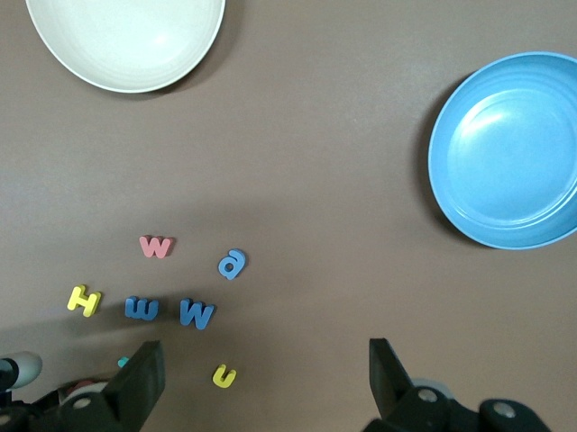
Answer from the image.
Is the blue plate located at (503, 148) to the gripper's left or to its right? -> right
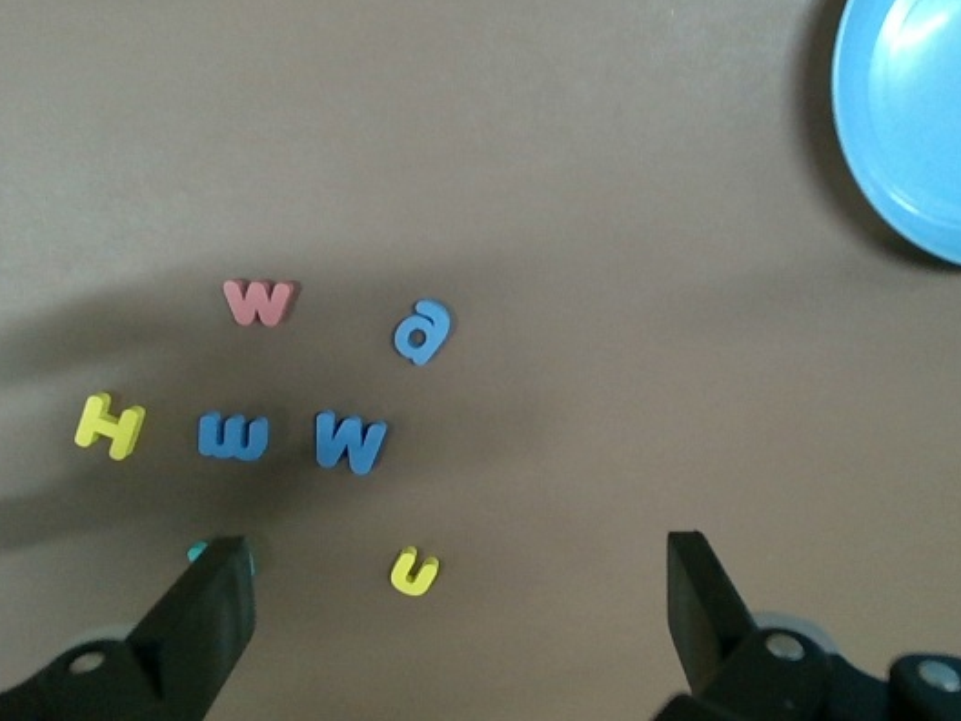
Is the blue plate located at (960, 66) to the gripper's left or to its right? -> right
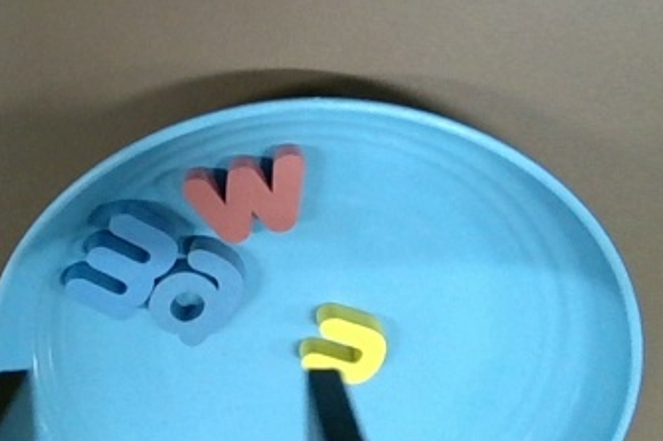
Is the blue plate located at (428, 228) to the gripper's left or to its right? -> right
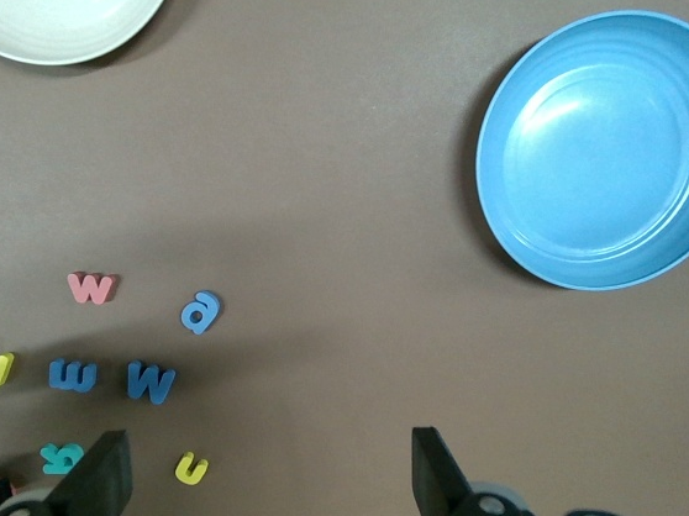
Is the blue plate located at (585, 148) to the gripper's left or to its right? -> right
